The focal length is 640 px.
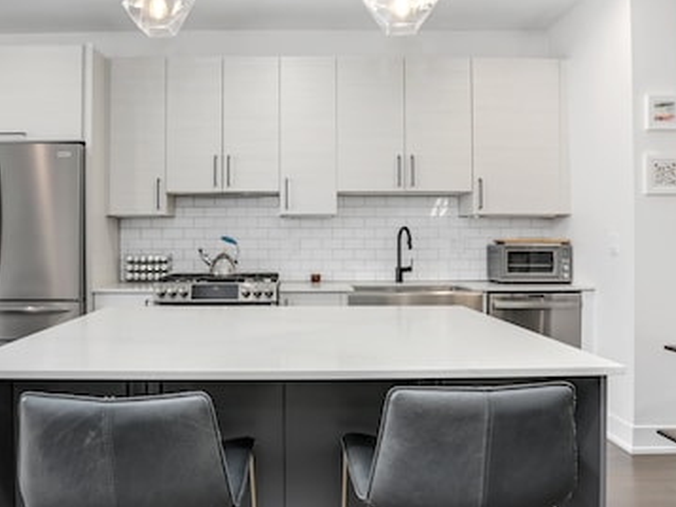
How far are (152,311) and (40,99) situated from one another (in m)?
2.03

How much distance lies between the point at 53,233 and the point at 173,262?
3.22ft

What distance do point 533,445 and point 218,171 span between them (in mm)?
3369

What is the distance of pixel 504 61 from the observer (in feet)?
14.8

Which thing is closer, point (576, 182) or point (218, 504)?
point (218, 504)

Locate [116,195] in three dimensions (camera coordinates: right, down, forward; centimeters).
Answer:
(-156, -41, 436)

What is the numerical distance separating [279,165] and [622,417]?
2.70 meters

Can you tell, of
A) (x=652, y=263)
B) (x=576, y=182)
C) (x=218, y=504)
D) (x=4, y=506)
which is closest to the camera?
(x=218, y=504)

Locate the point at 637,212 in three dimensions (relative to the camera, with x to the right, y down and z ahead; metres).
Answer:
(1.72, -0.24, 3.78)

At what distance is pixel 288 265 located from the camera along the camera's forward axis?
4.82 metres

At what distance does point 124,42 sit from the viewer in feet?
15.5

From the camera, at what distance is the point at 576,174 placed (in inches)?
176

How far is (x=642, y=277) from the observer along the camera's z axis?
3.79 metres

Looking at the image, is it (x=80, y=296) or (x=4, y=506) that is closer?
(x=4, y=506)

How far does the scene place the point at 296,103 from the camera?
4.43 meters

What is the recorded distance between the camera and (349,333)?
2.17m

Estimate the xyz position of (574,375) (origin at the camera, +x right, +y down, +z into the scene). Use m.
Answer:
(0.58, 0.30, 1.61)

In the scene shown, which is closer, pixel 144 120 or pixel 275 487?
pixel 275 487

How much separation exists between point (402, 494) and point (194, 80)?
3.59 meters

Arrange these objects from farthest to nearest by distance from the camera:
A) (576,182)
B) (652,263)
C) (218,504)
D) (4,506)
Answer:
(576,182), (652,263), (4,506), (218,504)

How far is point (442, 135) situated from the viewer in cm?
451

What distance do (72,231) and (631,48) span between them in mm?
3565

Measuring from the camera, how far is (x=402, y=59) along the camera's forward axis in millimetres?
4473
